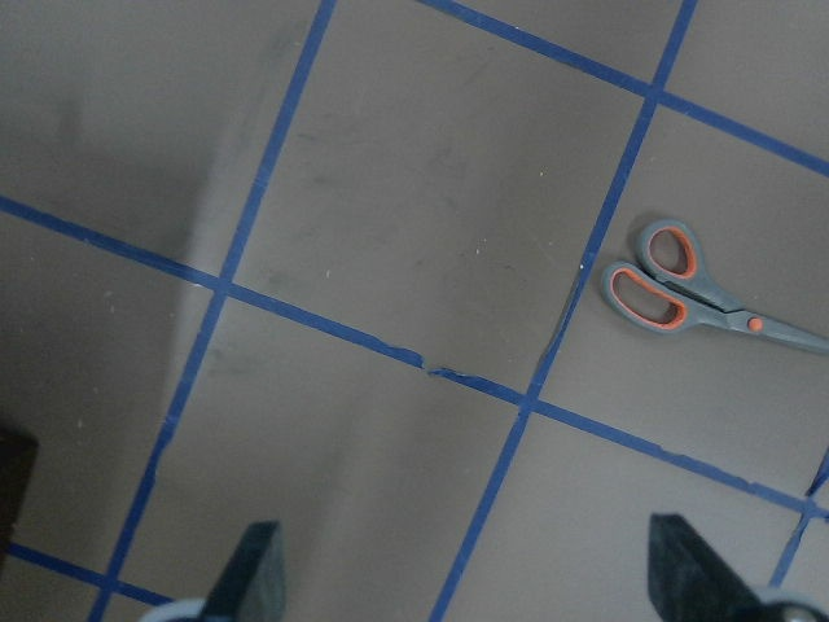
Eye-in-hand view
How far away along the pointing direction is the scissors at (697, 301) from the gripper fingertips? 28.5 cm
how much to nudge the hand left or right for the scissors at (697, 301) right by 19.0 cm
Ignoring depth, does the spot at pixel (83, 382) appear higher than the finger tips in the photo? yes
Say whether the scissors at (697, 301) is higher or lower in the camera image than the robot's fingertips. higher
